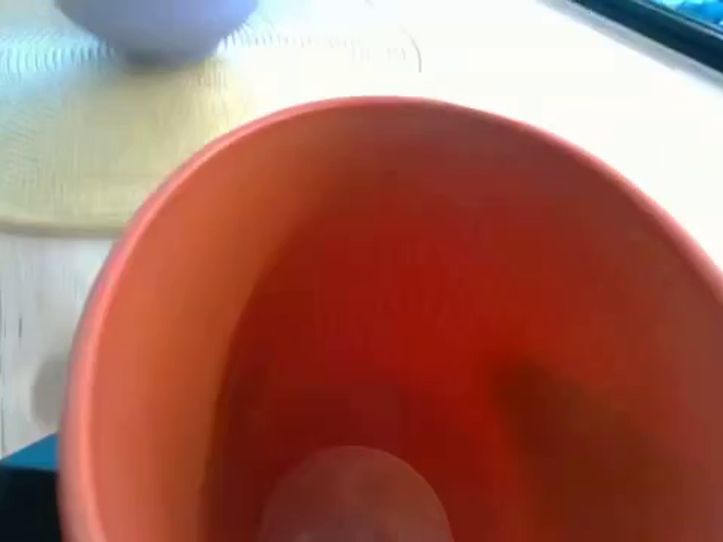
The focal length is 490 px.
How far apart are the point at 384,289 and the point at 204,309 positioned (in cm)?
4.0

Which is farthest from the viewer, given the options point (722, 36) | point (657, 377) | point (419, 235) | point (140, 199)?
point (722, 36)

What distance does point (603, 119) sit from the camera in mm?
323

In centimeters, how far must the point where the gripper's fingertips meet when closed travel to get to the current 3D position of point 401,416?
2.5

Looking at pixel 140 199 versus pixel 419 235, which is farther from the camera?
pixel 140 199

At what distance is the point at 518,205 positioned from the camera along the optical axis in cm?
8.7

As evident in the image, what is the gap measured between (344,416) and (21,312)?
14.0 cm

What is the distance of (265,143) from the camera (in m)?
0.078

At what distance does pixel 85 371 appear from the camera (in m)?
0.051

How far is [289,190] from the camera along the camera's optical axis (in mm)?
85

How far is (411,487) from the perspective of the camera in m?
0.130

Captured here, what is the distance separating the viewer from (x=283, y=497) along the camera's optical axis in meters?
0.127

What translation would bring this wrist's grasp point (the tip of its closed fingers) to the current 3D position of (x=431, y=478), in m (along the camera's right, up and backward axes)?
(0.014, -0.035, -0.019)

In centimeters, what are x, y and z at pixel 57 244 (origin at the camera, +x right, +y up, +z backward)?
(-13.3, 1.2, -20.5)

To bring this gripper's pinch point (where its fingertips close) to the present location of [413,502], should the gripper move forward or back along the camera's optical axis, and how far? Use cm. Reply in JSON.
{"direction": "forward", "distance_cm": 1.9}

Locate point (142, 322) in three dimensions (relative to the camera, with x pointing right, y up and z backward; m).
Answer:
(-0.029, -0.007, -0.063)

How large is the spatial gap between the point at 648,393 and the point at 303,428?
0.258 ft

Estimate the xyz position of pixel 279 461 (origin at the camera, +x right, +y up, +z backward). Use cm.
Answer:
(-2.1, -4.8, -12.3)

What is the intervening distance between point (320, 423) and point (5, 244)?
0.171 m

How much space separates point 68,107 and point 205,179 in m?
0.264

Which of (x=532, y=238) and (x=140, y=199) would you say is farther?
(x=140, y=199)

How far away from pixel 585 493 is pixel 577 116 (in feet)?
0.963

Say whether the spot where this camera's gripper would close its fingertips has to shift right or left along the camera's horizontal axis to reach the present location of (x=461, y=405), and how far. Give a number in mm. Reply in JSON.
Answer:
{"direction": "right", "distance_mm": 19}

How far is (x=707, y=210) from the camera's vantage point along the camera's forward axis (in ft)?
0.882

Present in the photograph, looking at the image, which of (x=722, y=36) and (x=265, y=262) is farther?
(x=722, y=36)

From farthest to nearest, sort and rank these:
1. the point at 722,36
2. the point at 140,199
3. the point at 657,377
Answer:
the point at 722,36 → the point at 140,199 → the point at 657,377

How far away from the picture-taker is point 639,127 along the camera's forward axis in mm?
321
